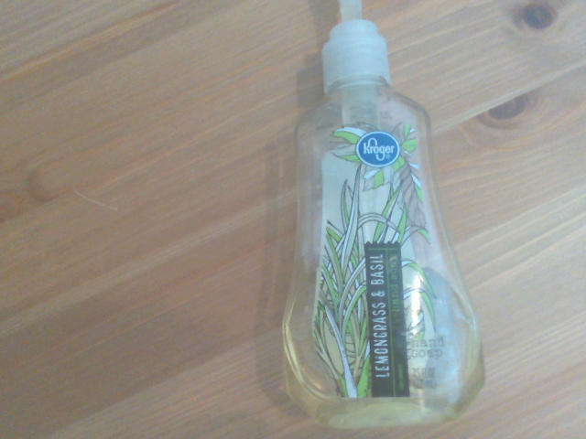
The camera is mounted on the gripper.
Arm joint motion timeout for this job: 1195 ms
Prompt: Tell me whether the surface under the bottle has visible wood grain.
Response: yes, it does

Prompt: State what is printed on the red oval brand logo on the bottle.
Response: The logo is blue, not red; it says Kroger

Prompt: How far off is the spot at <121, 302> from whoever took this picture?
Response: 24.1 cm

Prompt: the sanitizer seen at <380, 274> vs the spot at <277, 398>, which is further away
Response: the spot at <277, 398>

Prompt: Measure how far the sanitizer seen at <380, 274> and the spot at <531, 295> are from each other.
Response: 7.8 cm

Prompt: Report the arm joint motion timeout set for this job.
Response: 1195 ms

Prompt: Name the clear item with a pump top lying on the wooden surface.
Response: a hand soap bottle

